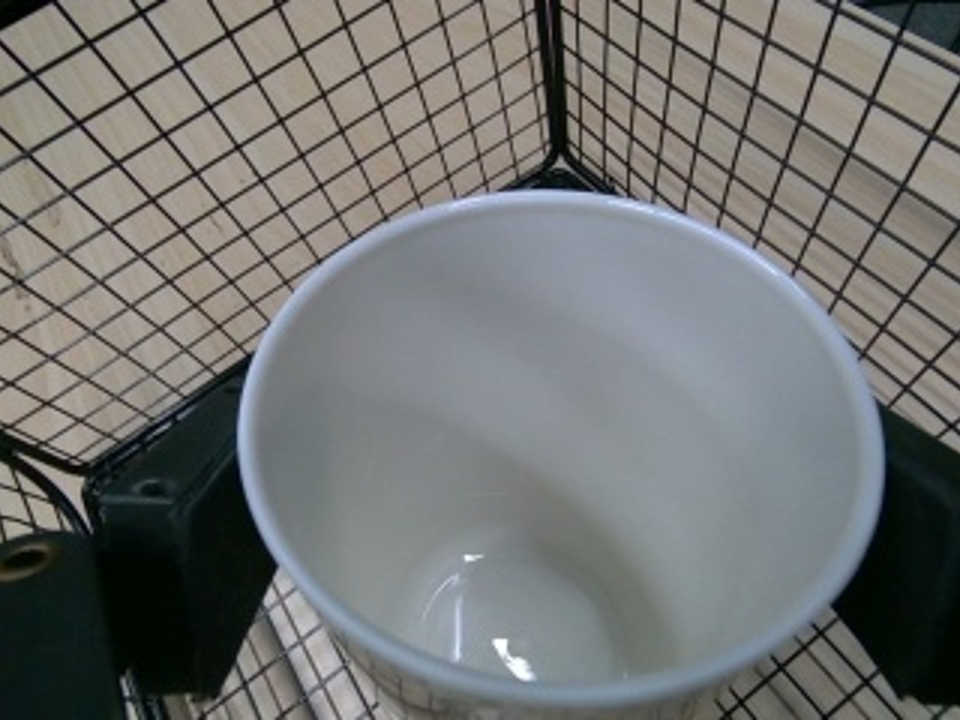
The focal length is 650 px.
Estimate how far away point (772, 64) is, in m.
0.249
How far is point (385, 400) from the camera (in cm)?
9.3
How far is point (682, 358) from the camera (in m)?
0.092
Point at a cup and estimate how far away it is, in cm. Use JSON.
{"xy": [553, 451], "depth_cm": 11.4}
